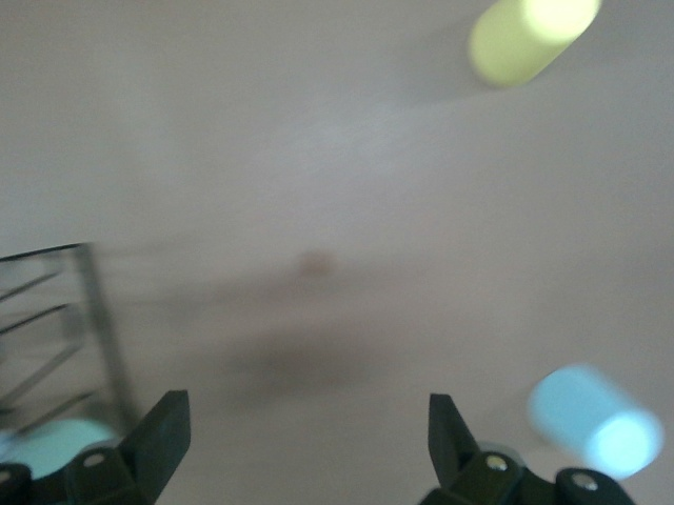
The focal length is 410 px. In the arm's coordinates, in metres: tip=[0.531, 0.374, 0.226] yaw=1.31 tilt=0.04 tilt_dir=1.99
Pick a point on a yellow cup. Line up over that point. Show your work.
Yellow cup: pixel (527, 37)
Going straight down, the gripper lands at: (318, 295)
Error right in the picture ≈ 0.163 m
Error up in the picture ≈ 0.208 m
Picture right, in the arm's axes = (cos(yaw), sin(yaw)) = (cos(1.31), sin(1.31)) = (0.258, 0.966)
Picture up, in the arm's axes = (-sin(yaw), cos(yaw)) = (-0.966, 0.258)
Move = error right * picture right + error up * picture up = 0.163 * (0.258, 0.966) + 0.208 * (-0.966, 0.258) = (-0.159, 0.211) m
Goal = tip + move = (0.531, 0.374) + (-0.159, 0.211) = (0.372, 0.585) m
Distance to move = sqrt((-0.159)^2 + 0.211^2) = 0.264 m
Already lined up (within 0.02 m)? 0.264 >= 0.02, so no
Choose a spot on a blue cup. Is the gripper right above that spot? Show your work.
Blue cup: pixel (594, 421)
Going straight down, the gripper lands at: (318, 295)
Error right in the picture ≈ 0.236 m
Error up in the picture ≈ -0.104 m
Picture right, in the arm's axes = (cos(yaw), sin(yaw)) = (cos(1.31), sin(1.31)) = (0.258, 0.966)
Picture up, in the arm's axes = (-sin(yaw), cos(yaw)) = (-0.966, 0.258)
Move = error right * picture right + error up * picture up = 0.236 * (0.258, 0.966) + (-0.104) * (-0.966, 0.258) = (0.161, 0.201) m
Goal = tip + move = (0.531, 0.374) + (0.161, 0.201) = (0.692, 0.575) m
Distance to move = sqrt(0.161^2 + 0.201^2) = 0.258 m
Lined up (within 0.02 m)? 0.258 >= 0.02, so no
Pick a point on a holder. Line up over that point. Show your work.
Holder: pixel (63, 326)
Going straight down, the gripper lands at: (318, 295)
Error right in the picture ≈ -0.242 m
Error up in the picture ≈ -0.025 m
Picture right, in the arm's axes = (cos(yaw), sin(yaw)) = (cos(1.31), sin(1.31)) = (0.258, 0.966)
Picture up, in the arm's axes = (-sin(yaw), cos(yaw)) = (-0.966, 0.258)
Move = error right * picture right + error up * picture up = -0.242 * (0.258, 0.966) + (-0.025) * (-0.966, 0.258) = (-0.038, -0.240) m
Goal = tip + move = (0.531, 0.374) + (-0.038, -0.240) = (0.493, 0.134) m
Distance to move = sqrt((-0.038)^2 + (-0.240)^2) = 0.243 m
Already lined up (within 0.02 m)? 0.243 >= 0.02, so no
